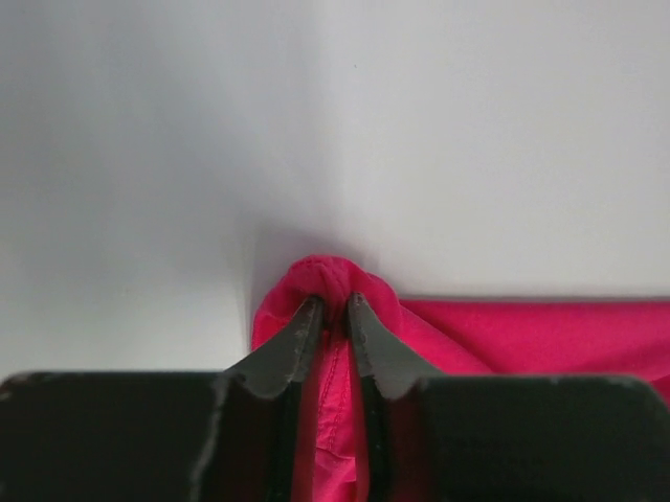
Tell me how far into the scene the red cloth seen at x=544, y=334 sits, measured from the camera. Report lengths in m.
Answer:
~0.204 meters.
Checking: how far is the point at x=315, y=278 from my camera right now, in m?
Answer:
~0.144 meters.
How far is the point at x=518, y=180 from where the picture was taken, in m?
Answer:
~0.171 meters.
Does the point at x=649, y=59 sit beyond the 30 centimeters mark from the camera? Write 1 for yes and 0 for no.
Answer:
0
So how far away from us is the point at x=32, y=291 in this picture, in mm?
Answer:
~137 millimeters.
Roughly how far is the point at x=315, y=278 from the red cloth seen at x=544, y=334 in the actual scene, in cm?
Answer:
~13.2 centimeters.
